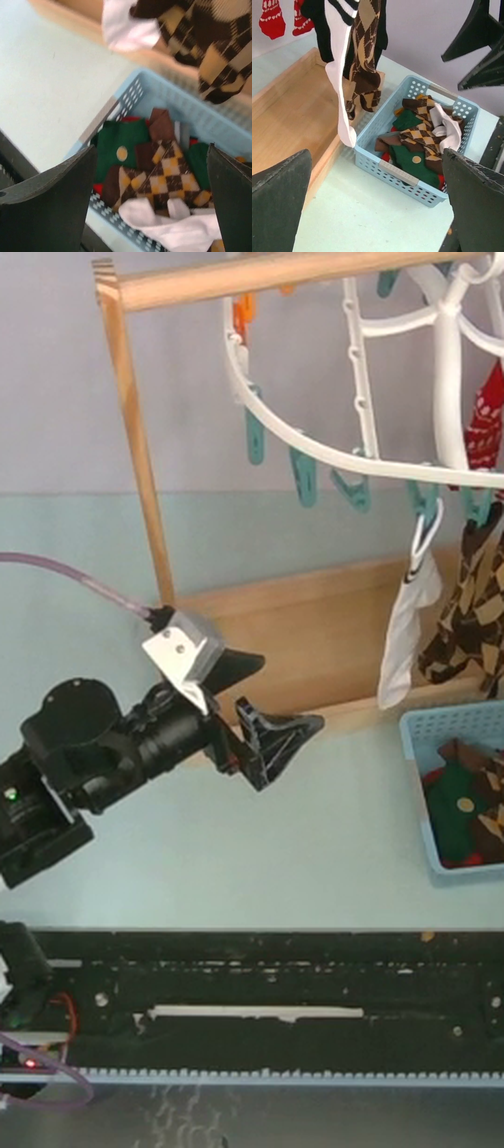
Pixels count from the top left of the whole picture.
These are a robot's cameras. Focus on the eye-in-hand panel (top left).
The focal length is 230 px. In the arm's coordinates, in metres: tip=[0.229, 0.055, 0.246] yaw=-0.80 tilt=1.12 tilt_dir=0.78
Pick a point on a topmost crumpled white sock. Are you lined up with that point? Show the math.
Topmost crumpled white sock: pixel (165, 234)
Where the gripper would land if lowered straight down: (155, 166)
Error right in the picture ~ 0.013 m
Error up in the picture ~ -0.083 m
Picture right, in the arm's axes = (cos(yaw), sin(yaw)) = (cos(-0.80), sin(-0.80)) = (0.697, -0.717)
Picture up, in the arm's axes = (-sin(yaw), cos(yaw)) = (0.717, 0.697)
Move = error right * picture right + error up * picture up = 0.013 * (0.697, -0.717) + (-0.083) * (0.717, 0.697) = (-0.050, -0.067) m
New position = tip + move = (0.229, 0.055) + (-0.050, -0.067) = (0.179, -0.012) m
Distance to move = sqrt((-0.050)**2 + (-0.067)**2) = 0.084 m
Lined up (within 0.02 m)? 0.084 >= 0.02, so no
